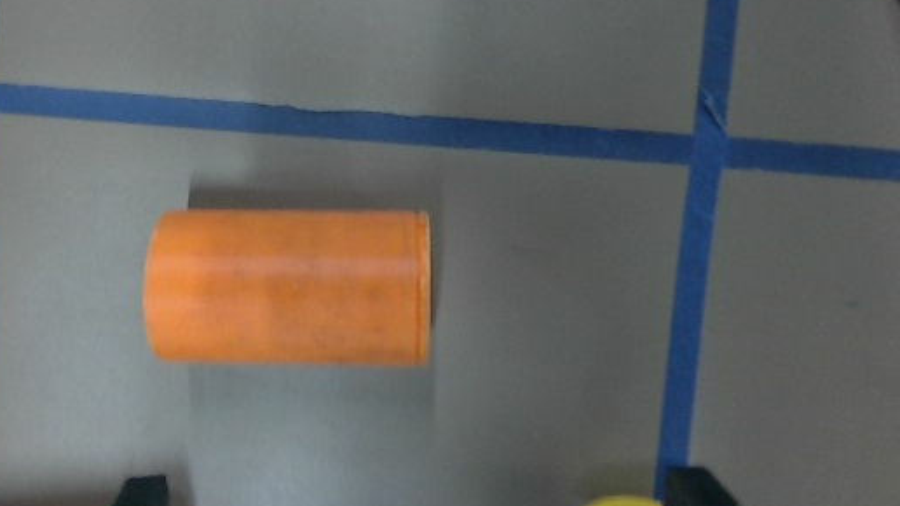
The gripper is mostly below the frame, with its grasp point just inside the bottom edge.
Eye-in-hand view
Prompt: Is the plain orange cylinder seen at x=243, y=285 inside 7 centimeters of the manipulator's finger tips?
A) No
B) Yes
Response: A) No

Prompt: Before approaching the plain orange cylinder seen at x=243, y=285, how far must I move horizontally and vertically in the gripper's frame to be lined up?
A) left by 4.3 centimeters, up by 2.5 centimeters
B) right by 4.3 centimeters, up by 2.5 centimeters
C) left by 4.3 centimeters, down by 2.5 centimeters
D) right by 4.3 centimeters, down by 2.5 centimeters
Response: A) left by 4.3 centimeters, up by 2.5 centimeters

